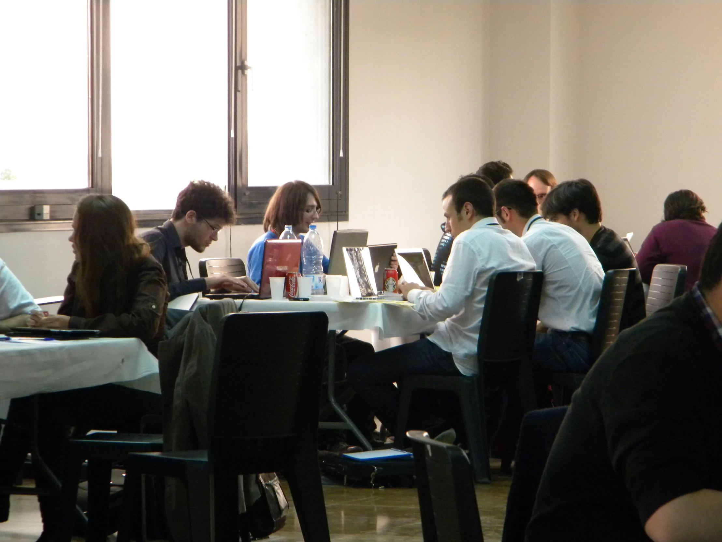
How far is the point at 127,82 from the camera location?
10086mm

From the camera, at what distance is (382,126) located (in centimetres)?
1366

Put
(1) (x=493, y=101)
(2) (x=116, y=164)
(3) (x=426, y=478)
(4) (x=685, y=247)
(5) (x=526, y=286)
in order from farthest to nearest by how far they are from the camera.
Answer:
1. (1) (x=493, y=101)
2. (4) (x=685, y=247)
3. (2) (x=116, y=164)
4. (5) (x=526, y=286)
5. (3) (x=426, y=478)

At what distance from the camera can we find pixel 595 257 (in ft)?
28.4

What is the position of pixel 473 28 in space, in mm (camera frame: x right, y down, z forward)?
(860, -1847, 15625)

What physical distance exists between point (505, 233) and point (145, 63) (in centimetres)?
287

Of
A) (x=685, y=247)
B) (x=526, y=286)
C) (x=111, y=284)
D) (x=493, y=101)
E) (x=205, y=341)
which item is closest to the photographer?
(x=205, y=341)

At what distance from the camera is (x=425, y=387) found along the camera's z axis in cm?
809

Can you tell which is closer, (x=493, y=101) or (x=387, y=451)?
(x=387, y=451)

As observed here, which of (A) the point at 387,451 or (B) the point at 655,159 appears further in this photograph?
(B) the point at 655,159

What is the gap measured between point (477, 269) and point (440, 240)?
16.5 ft

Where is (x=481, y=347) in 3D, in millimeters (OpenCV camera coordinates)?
(459, 290, 7832)

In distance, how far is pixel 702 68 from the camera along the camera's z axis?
16.3 meters

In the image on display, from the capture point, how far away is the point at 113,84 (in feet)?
32.5

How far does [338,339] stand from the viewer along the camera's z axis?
386 inches

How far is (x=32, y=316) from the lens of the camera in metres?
6.31

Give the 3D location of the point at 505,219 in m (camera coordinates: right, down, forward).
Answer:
(0.64, -0.23, 9.07)

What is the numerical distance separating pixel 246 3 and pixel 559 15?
5397 mm

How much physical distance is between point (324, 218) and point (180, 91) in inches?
82.8

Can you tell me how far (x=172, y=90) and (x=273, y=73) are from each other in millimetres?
1470

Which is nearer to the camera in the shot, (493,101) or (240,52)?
(240,52)

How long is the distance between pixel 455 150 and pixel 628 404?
42.7 ft

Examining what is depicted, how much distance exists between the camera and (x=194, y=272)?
10.8m
